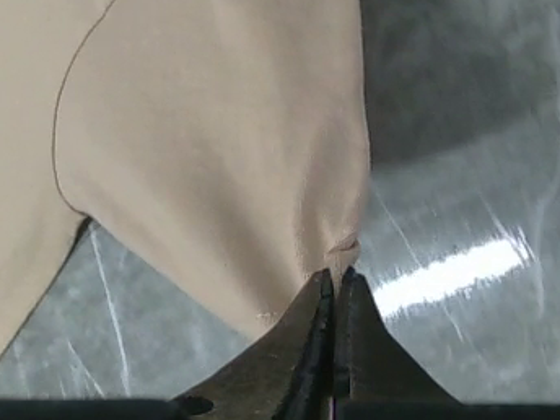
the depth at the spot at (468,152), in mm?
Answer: about 232 millimeters
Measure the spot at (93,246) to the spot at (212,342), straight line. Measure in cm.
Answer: about 7.9 centimeters
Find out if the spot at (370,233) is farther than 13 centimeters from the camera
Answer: yes
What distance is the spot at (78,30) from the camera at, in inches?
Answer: about 11.8 inches
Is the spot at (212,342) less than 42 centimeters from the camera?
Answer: yes
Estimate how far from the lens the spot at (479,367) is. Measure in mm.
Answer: about 253 millimeters
